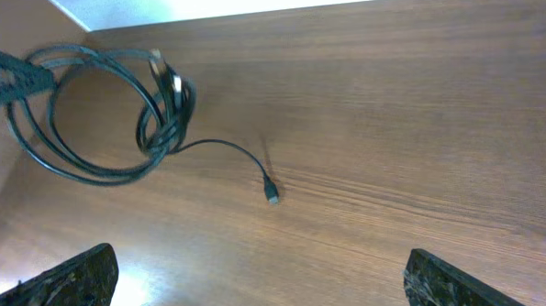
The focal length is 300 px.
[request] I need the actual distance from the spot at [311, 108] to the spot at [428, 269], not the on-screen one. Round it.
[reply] 49 cm
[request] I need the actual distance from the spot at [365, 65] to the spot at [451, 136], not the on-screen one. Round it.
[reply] 20 cm
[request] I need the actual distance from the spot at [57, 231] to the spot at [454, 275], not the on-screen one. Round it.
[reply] 82 cm
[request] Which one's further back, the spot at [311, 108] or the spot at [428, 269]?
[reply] The spot at [311, 108]
